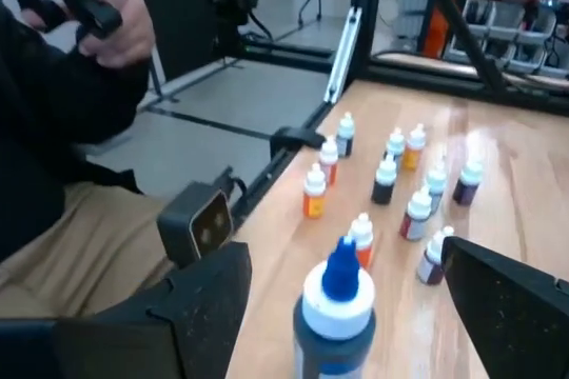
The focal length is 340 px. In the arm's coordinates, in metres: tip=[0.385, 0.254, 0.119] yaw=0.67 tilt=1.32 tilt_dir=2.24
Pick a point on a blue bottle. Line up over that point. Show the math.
Blue bottle: at (333, 333)
Going straight down, the gripper lands at: (345, 281)
Error right in the picture ≈ -0.004 m
Error up in the picture ≈ -0.006 m
Picture right, in the arm's axes = (cos(yaw), sin(yaw)) = (cos(0.67), sin(0.67)) = (0.784, 0.621)
Picture up, in the arm's axes = (-sin(yaw), cos(yaw)) = (-0.621, 0.784)
Move = error right × picture right + error up × picture up = -0.004 × (0.784, 0.621) + (-0.006) × (-0.621, 0.784) = (0.001, -0.007) m
Goal = tip + move = (0.385, 0.254) + (0.001, -0.007) = (0.386, 0.247) m
Length of the move = √(0.001² + (-0.007)²) = 0.007 m
Lined up before the move (within 0.02 m)? 0.007 < 0.02, so yes
